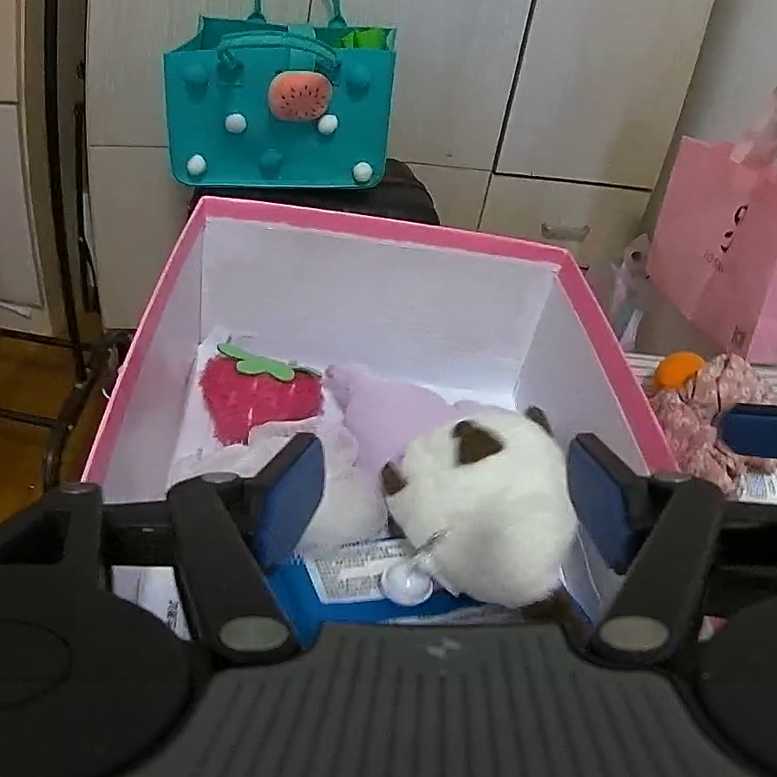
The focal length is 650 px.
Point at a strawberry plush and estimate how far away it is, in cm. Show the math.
Pixel: (245, 388)
Opposite edges: (204, 402), (304, 369)
Span in the image = sqrt((304 - 204)^2 + (402 - 369)^2) = 105 px
Physical span ≈ 5.5 cm
Distance from the camera = focal length * physical span / span in the image = 650 * 5.5 / 105 = 34.0 cm
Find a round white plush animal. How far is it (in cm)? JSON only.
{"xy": [481, 481], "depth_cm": 24.2}
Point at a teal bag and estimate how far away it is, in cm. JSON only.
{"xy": [264, 106], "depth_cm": 79.3}
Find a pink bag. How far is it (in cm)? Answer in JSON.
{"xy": [736, 223], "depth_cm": 88.5}
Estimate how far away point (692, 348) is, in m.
1.023
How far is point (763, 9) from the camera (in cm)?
93.1
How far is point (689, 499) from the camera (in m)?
0.098
